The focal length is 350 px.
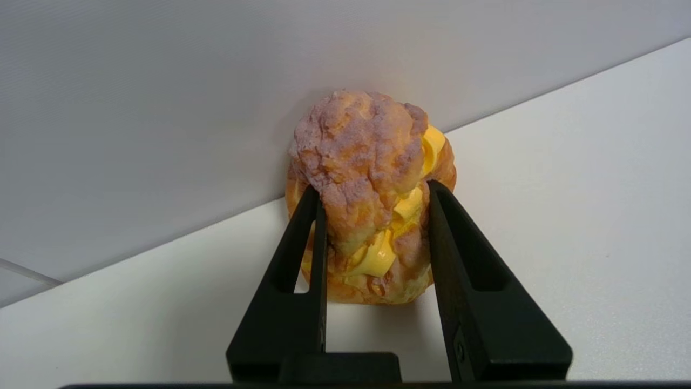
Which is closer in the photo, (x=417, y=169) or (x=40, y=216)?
(x=417, y=169)

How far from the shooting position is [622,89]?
174 millimetres

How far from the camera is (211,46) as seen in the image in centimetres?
10.6

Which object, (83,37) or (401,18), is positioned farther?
(401,18)

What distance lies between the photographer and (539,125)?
17.1cm

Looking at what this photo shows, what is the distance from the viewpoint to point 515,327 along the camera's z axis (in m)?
0.067

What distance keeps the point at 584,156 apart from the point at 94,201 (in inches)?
8.34

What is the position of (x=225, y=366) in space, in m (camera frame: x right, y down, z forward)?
(-0.046, 0.068, 0.136)

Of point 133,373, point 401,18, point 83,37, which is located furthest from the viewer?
point 133,373

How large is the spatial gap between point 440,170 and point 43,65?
0.124 m

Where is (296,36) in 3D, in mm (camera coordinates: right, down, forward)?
(-15, -50, 112)

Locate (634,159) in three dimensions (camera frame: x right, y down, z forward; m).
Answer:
(0.129, -0.014, 0.152)

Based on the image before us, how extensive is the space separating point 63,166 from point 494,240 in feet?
0.543

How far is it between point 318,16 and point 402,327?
0.113 meters

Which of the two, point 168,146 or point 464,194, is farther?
point 464,194

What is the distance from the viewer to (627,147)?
6.15 inches

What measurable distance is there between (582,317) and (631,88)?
124 mm

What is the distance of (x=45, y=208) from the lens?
133 mm

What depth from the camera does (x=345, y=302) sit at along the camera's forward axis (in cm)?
13.9

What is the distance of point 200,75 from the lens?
0.112 m

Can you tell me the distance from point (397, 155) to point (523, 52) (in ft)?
0.310

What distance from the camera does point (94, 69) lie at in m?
0.100

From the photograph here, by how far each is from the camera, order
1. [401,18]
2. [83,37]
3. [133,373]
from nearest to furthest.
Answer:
1. [83,37]
2. [401,18]
3. [133,373]
